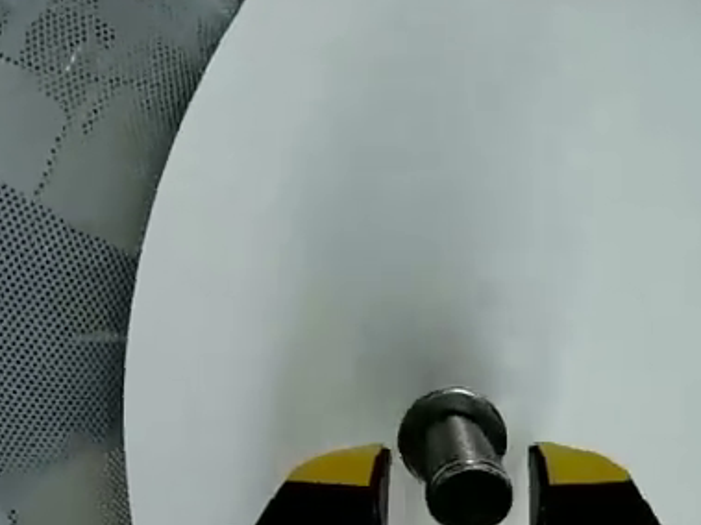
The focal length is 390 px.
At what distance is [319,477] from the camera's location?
84mm

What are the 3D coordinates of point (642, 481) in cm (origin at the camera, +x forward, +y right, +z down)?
(11.1, 11.7, 9.5)

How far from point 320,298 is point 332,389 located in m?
0.035

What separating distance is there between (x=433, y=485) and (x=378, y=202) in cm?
11.0

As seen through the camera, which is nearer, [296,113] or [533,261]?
[533,261]

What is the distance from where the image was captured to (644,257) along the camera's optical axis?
0.425ft

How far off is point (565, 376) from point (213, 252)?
15.5 centimetres

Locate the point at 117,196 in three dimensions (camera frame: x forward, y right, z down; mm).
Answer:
(184, -130, -35)

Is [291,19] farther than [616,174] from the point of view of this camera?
Yes

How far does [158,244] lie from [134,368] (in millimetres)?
60

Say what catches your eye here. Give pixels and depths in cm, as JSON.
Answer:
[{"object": "white table", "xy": [603, 167], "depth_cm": 14.0}]

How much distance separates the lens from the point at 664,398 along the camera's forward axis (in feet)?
0.381

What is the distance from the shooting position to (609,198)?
13.7cm

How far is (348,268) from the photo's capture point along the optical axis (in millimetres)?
153

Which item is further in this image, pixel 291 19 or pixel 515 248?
pixel 291 19

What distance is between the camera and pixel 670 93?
5.49 inches

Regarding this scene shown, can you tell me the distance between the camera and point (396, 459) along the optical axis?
0.444 ft

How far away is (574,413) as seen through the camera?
4.91 inches
